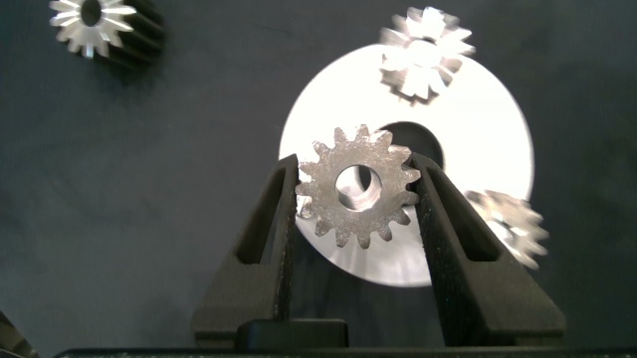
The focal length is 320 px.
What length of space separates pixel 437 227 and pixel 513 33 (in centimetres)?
14.9

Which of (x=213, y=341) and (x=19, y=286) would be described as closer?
(x=213, y=341)

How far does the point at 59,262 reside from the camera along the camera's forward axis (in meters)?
0.227

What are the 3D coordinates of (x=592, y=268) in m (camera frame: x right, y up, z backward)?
(0.150, -0.050, -0.178)

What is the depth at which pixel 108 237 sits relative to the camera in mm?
221

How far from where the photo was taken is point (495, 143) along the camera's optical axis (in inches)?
6.97

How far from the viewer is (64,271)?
8.91 inches

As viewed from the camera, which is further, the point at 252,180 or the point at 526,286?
the point at 252,180

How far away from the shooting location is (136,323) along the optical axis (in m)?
0.221

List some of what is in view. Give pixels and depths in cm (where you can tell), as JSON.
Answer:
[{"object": "white disc", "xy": [406, 261], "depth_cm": 18.2}, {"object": "smaller gear", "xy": [355, 191]}]

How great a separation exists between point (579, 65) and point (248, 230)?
19.8 centimetres

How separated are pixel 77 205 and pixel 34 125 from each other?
64mm

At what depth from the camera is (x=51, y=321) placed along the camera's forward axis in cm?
22.9

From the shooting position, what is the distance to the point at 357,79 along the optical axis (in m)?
0.182

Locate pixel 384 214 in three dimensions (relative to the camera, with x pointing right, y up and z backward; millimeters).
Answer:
(20, -12, -108)

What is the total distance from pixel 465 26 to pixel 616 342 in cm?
19.5

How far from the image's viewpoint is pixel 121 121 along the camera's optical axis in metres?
0.216

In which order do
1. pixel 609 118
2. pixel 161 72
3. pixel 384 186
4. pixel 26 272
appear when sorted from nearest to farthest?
1. pixel 384 186
2. pixel 609 118
3. pixel 161 72
4. pixel 26 272
